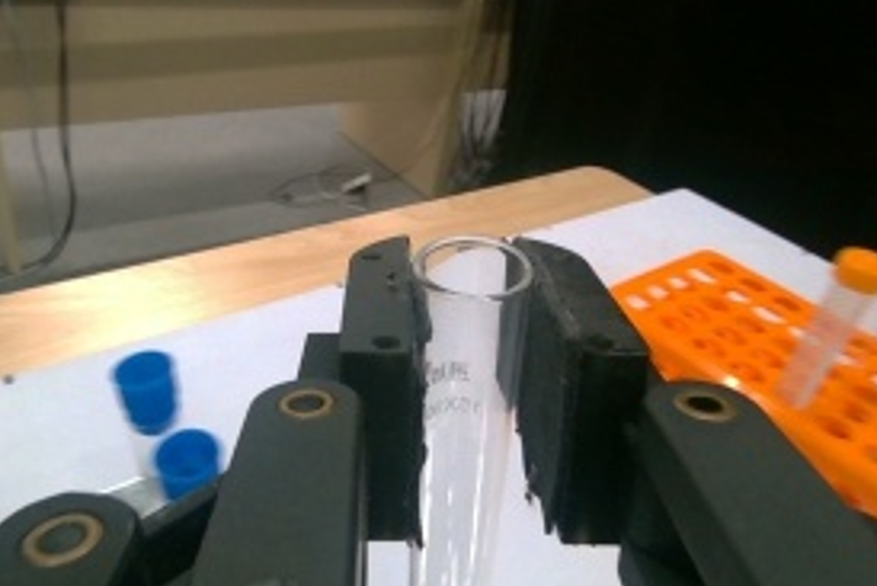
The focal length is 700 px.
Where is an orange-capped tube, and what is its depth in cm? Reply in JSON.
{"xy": [862, 267], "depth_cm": 29.1}
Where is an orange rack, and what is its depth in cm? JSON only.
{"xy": [718, 318], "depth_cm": 39.4}
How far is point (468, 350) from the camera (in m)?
0.09
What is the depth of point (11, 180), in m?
1.55
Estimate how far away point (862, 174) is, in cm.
108.7
